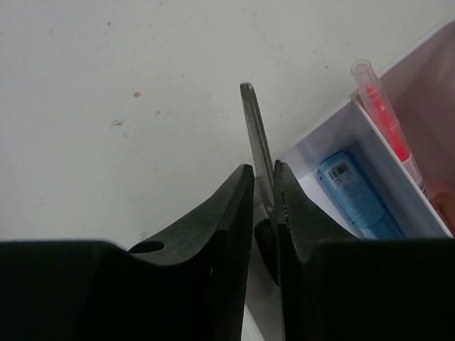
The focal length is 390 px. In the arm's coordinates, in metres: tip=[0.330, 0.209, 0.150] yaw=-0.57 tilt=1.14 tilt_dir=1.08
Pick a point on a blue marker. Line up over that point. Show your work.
Blue marker: pixel (345, 182)
Where the gripper would land: (301, 196)
Offset right in the image: about 0.030 m
Offset up in the image: about 0.006 m
Image right, in the arm's axes = (cos(yaw), sin(yaw)) = (cos(-0.57), sin(-0.57)) = (0.842, -0.540)
Image up, in the arm's axes = (-sin(yaw), cos(yaw)) = (0.540, 0.842)
Move = offset right * image right + offset up * image up = 0.030 * (0.842, -0.540) + 0.006 * (0.540, 0.842) = (0.028, -0.011) m
Goal = tip + move = (0.330, 0.209) + (0.028, -0.011) = (0.358, 0.198) m
Distance to move = sqrt(0.028^2 + (-0.011)^2) = 0.030 m
Lined up to begin with (within 0.02 m)? 0.030 >= 0.02, so no
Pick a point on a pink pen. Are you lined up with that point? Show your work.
Pink pen: pixel (378, 106)
Where the gripper would land: (301, 196)
Offset right in the image: about 0.044 m
Offset up in the image: about 0.024 m
Image right, in the arm's axes = (cos(yaw), sin(yaw)) = (cos(-0.57), sin(-0.57)) = (0.842, -0.540)
Image up, in the arm's axes = (-sin(yaw), cos(yaw)) = (0.540, 0.842)
Move = offset right * image right + offset up * image up = 0.044 * (0.842, -0.540) + 0.024 * (0.540, 0.842) = (0.050, -0.004) m
Goal = tip + move = (0.330, 0.209) + (0.050, -0.004) = (0.380, 0.205) m
Distance to move = sqrt(0.050^2 + (-0.004)^2) = 0.050 m
Lined up (within 0.02 m)? 0.050 >= 0.02, so no
